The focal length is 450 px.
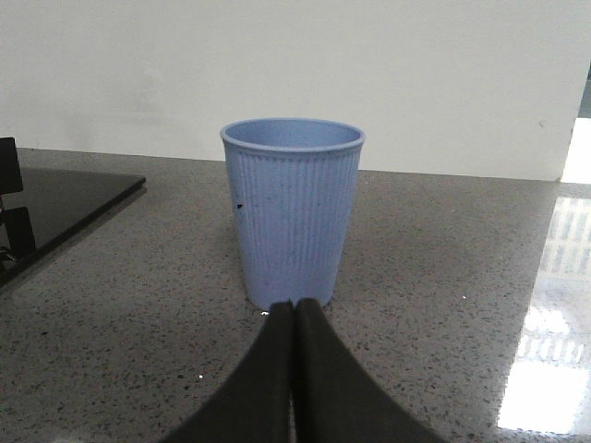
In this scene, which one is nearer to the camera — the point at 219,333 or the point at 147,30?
the point at 219,333

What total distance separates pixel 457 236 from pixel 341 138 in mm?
170

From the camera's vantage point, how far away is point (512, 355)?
24.8 cm

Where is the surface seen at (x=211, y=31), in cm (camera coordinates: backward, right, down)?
(-53.0, -10.1, -21.0)

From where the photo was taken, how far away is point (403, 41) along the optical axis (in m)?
0.51

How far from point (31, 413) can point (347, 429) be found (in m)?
0.20

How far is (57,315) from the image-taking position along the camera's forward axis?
26.9 centimetres

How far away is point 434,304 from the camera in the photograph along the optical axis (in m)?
0.29

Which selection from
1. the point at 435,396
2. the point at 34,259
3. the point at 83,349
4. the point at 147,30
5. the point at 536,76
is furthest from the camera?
the point at 147,30

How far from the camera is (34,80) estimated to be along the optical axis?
57.3cm

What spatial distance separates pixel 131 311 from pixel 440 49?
0.42 metres

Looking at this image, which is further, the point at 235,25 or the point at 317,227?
the point at 235,25

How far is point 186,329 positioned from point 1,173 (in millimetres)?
258

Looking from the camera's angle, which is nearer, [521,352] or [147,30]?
[521,352]

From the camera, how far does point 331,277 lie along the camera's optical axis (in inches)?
10.91

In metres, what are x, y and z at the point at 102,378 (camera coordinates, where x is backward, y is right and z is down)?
(-0.222, -0.095, 0.081)

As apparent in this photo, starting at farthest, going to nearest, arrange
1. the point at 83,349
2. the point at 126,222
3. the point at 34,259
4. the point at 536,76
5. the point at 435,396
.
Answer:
the point at 536,76
the point at 126,222
the point at 34,259
the point at 83,349
the point at 435,396

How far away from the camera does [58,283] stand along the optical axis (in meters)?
0.30

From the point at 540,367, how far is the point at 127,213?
0.35 meters

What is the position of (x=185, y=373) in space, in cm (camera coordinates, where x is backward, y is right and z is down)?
(-22.7, -5.7, 8.1)

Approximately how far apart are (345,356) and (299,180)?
15.5 cm

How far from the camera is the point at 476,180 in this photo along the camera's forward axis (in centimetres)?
53.3

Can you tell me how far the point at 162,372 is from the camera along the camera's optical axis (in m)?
0.23
